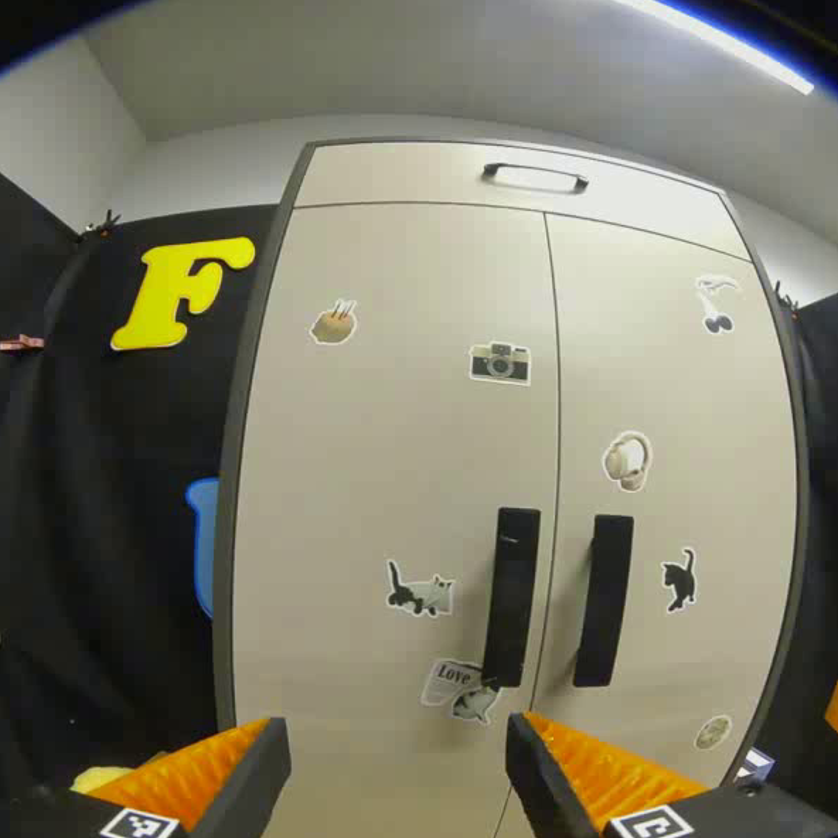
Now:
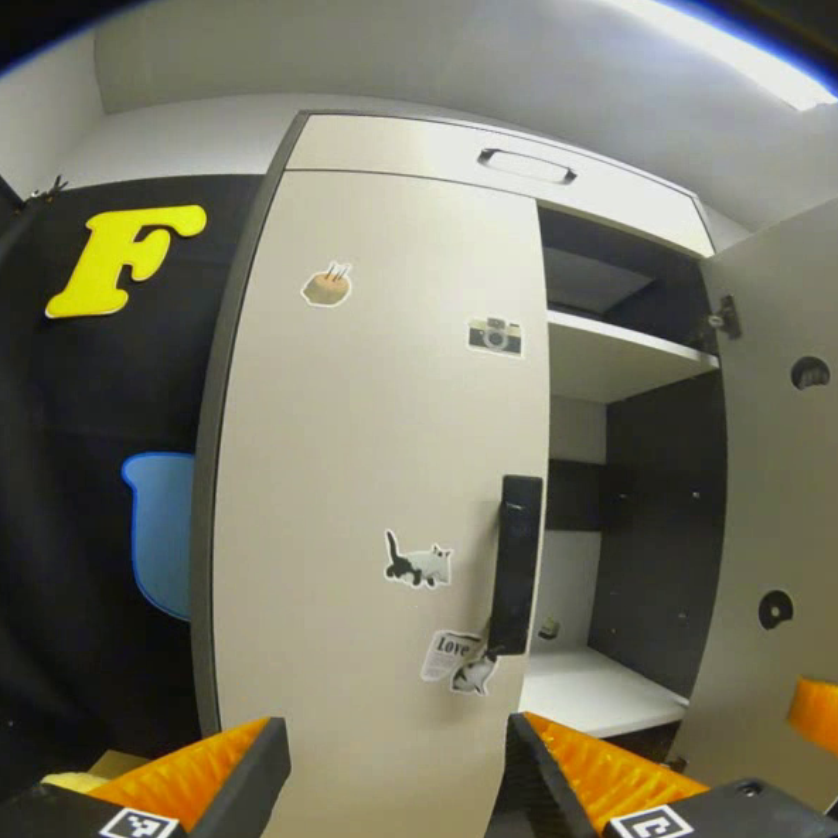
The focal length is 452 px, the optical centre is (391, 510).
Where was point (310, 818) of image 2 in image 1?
[316, 826]
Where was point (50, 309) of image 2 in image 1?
[115, 341]
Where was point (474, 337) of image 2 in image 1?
[478, 366]
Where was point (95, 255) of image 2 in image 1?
[153, 289]
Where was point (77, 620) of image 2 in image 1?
[142, 629]
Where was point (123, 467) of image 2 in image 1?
[187, 492]
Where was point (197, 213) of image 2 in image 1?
[245, 245]
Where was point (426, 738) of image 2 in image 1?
[429, 759]
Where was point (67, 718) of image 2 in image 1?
[129, 718]
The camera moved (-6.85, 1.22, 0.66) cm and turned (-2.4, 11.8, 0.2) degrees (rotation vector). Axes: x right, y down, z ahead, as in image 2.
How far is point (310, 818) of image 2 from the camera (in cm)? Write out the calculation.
Match in image 1: (316, 826)
Lens distortion: too large to triangulate
Estimated depth ~ 33.4 cm
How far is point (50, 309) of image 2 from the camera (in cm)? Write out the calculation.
Match in image 1: (115, 341)
Lens distortion: too large to triangulate
Estimated depth ~ 59.4 cm
